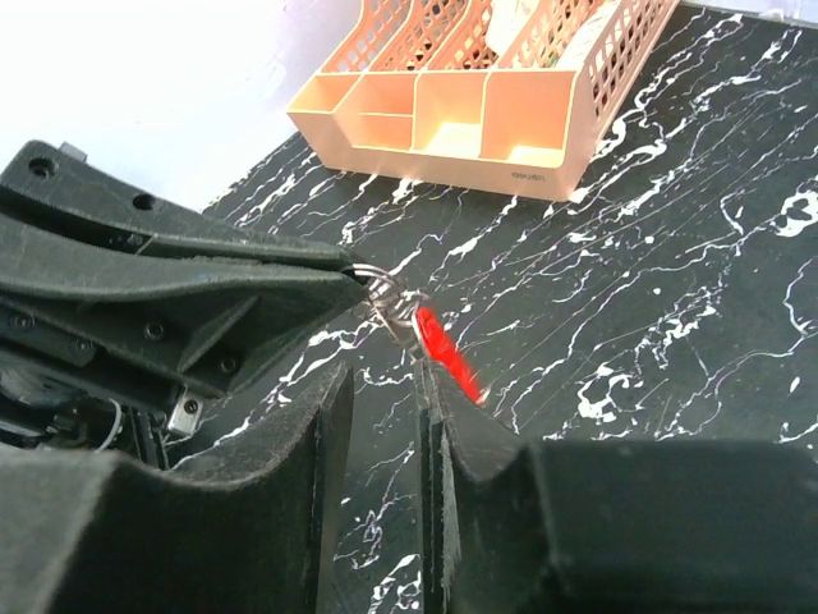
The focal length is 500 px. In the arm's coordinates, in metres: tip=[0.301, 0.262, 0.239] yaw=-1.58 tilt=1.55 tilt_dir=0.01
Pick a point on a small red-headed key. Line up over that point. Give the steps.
Small red-headed key: pixel (439, 344)
Where the gripper would land: (536, 539)
Gap right in the picture ≈ 0.010 m (as if seen from straight overhead; perspective puts the point's pixel left of the landing spot)
Gap up in the picture ≈ 0.021 m
Picture right, in the arm's axes = (cos(yaw), sin(yaw)) = (cos(-1.58), sin(-1.58)) = (-0.009, -1.000)
Picture up, in the arm's axes = (-sin(yaw), cos(yaw)) = (1.000, -0.009)
Move = gap right × picture right + gap up × picture up = 0.010 × (-0.009, -1.000) + 0.021 × (1.000, -0.009) = (0.021, -0.010) m
New position = tip + move = (0.301, 0.262) + (0.021, -0.010) = (0.322, 0.252) m
Length of the move = √(0.021² + (-0.010)²) = 0.023 m
Already lined up (within 0.02 m)? 0.023 ≥ 0.02, so no
